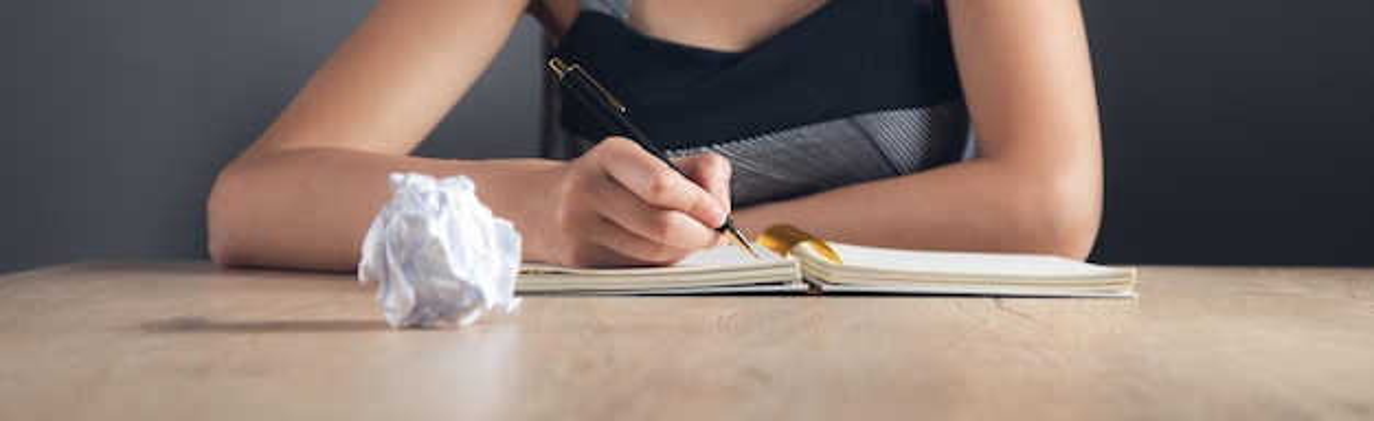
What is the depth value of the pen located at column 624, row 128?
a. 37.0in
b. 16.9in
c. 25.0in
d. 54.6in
d. 54.6in
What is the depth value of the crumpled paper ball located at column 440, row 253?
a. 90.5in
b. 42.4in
b. 42.4in
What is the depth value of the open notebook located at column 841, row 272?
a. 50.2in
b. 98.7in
a. 50.2in
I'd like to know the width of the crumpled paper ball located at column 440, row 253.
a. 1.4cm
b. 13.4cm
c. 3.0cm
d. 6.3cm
d. 6.3cm
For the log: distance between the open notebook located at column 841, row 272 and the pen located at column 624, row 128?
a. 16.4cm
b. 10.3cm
a. 16.4cm
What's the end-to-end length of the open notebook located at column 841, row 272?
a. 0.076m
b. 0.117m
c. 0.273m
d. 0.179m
c. 0.273m
